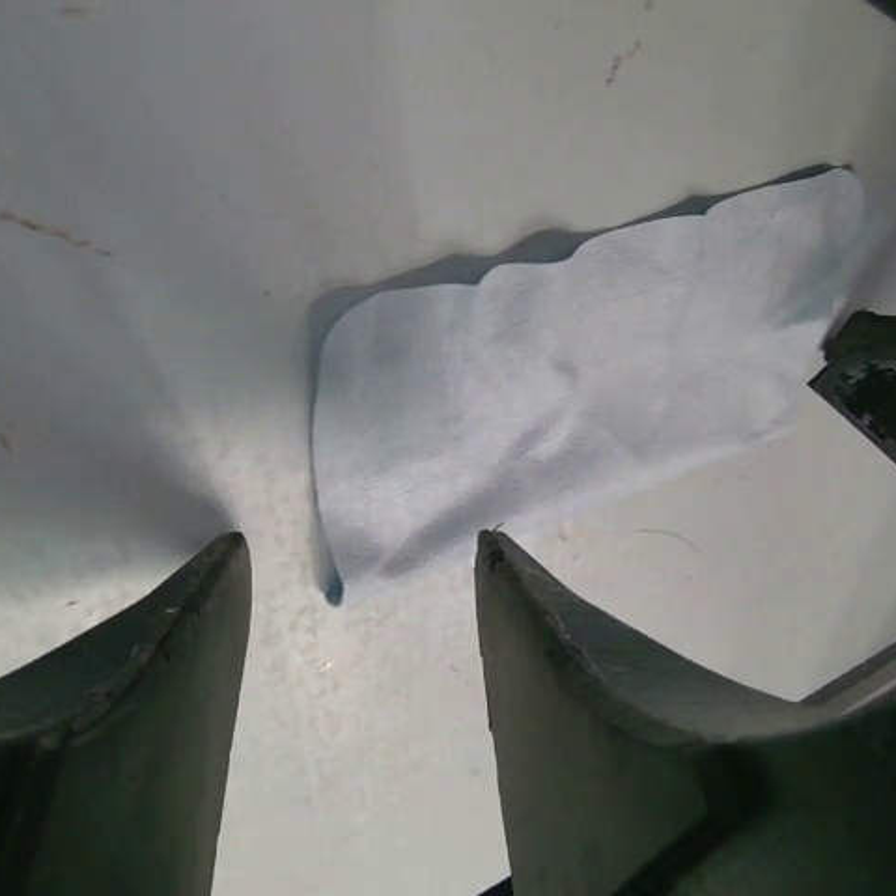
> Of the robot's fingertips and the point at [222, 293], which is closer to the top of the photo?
the point at [222, 293]
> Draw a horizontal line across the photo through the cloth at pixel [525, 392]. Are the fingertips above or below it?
below
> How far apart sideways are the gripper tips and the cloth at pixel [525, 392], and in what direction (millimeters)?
right 34
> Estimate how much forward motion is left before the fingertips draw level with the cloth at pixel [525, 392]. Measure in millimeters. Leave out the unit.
34
